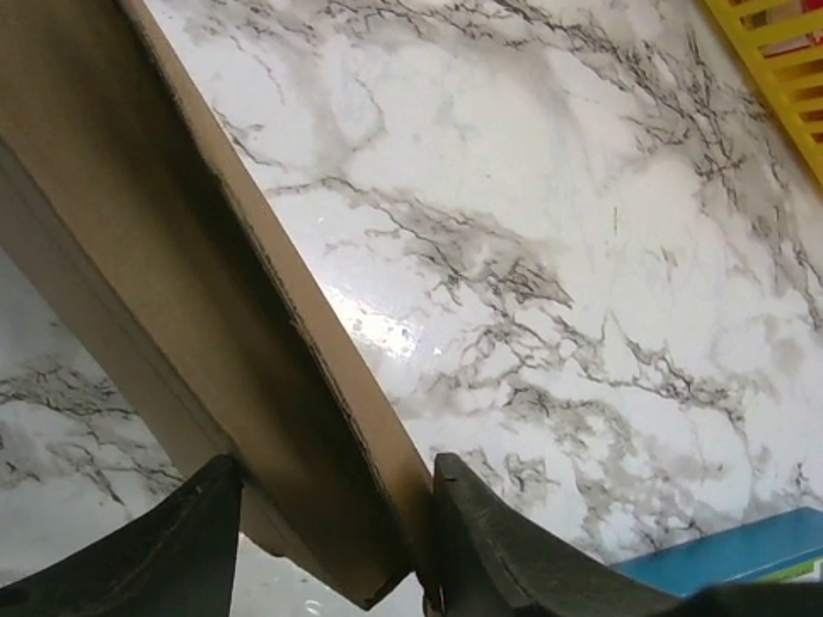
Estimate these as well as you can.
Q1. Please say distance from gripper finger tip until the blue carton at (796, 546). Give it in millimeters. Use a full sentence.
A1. The gap from the gripper tips to the blue carton at (796, 546) is around 333 mm.

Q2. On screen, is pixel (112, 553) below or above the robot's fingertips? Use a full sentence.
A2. In the shot, pixel (112, 553) is below the robot's fingertips.

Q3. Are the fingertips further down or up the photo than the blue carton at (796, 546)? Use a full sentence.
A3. In the photo, the fingertips appear further up.

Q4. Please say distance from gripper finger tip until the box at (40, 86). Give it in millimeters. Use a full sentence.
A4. The gap from the gripper tips to the box at (40, 86) is around 92 mm.

